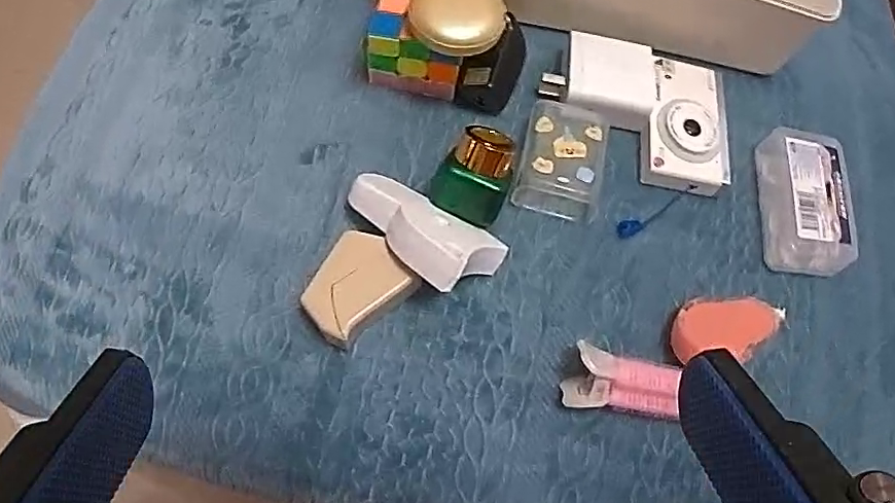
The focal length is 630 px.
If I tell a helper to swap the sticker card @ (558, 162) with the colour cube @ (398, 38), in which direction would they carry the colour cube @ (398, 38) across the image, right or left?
right
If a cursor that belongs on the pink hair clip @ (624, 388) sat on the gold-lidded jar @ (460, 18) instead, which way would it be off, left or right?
left
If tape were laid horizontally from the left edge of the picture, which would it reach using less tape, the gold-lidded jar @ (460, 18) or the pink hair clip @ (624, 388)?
the gold-lidded jar
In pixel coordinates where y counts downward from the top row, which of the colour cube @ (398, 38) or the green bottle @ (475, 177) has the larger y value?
the green bottle
